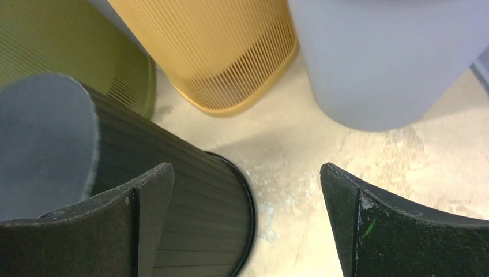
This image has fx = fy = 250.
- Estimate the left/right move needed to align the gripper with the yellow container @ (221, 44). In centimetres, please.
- 3.5 centimetres left
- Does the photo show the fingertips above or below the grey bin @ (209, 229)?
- above
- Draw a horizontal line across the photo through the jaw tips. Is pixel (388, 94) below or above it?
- above
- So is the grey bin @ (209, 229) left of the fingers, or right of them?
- left
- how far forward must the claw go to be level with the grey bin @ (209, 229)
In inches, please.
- 0.6 inches
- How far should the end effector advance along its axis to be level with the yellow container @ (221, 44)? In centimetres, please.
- 23.2 centimetres
